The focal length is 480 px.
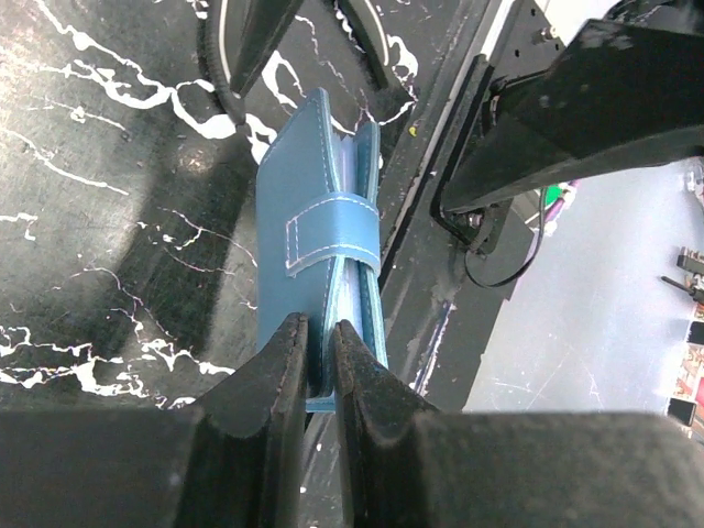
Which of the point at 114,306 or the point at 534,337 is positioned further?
the point at 534,337

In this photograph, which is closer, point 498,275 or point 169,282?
point 169,282

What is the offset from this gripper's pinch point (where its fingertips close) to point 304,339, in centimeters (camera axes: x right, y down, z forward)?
(-0.2, 0.0, -2.8)

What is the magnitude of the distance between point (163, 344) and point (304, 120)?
136 millimetres

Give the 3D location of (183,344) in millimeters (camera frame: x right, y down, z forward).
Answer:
(-86, 41, 236)

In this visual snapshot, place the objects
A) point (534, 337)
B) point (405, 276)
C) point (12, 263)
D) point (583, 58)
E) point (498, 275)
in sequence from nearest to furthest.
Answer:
point (583, 58), point (12, 263), point (405, 276), point (498, 275), point (534, 337)

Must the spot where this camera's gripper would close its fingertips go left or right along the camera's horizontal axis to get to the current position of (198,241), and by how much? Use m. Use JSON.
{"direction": "left", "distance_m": 0.068}

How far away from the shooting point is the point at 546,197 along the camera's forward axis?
41.8 cm

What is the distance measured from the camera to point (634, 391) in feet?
1.82

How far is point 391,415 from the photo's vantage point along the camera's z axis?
7.4cm

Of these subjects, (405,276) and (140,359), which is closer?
(140,359)

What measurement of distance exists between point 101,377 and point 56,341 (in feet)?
0.09

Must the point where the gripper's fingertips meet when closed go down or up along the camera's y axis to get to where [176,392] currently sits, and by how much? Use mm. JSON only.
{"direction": "down", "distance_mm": 46}

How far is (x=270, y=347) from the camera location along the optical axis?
4.37 inches

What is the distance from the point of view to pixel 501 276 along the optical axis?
38.9 cm

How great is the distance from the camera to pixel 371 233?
0.498 ft

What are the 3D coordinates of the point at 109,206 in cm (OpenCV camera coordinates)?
(-11.1, -2.6, 21.1)

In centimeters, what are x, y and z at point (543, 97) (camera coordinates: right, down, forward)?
(6.3, -5.5, 16.0)

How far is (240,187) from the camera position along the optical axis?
25.0 centimetres

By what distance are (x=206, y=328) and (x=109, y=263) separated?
0.06 m

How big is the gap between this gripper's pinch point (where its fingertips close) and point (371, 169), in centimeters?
5.6

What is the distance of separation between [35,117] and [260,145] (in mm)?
105

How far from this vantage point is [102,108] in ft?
0.68

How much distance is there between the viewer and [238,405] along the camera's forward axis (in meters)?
0.08

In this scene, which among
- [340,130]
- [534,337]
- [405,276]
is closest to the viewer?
[340,130]

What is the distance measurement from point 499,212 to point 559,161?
0.23 meters

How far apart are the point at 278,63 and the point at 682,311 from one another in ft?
2.01
